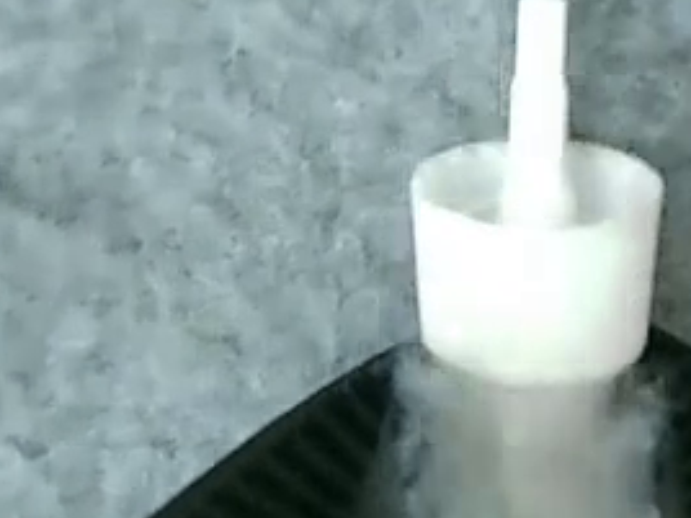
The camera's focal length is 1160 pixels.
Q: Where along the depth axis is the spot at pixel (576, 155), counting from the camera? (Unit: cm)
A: 11.5 cm.
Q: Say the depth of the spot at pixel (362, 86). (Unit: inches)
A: 4.5 in.
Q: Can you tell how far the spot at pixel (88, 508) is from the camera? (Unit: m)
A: 0.137 m.
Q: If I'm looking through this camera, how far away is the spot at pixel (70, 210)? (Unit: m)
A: 0.118 m.
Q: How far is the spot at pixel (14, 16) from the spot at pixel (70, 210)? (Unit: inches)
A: 0.8 in.
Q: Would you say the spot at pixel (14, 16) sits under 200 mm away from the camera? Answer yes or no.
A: Yes.
